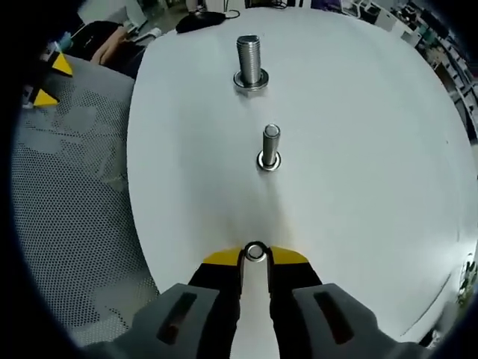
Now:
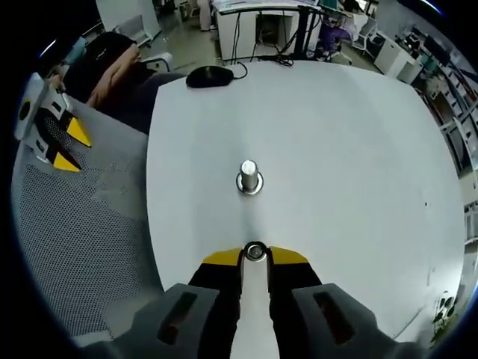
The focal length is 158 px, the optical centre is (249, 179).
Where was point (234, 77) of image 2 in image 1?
[227, 17]
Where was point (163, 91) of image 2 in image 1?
[153, 45]
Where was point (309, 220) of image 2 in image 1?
[338, 129]
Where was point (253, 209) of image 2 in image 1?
[260, 115]
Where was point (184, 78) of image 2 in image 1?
[173, 29]
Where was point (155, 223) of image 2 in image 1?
[133, 159]
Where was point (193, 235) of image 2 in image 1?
[178, 162]
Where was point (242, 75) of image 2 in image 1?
[235, 16]
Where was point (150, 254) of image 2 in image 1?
[130, 209]
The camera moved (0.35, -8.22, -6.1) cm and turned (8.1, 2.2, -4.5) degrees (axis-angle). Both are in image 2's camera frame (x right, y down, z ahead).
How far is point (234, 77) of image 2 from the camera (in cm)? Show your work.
Match in image 1: (227, 17)
Lens distortion: too large to triangulate
Depth by eye ≈ 30.6 cm
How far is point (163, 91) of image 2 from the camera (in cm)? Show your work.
Match in image 1: (153, 45)
Lens distortion: too large to triangulate
Depth by eye ≈ 31.3 cm
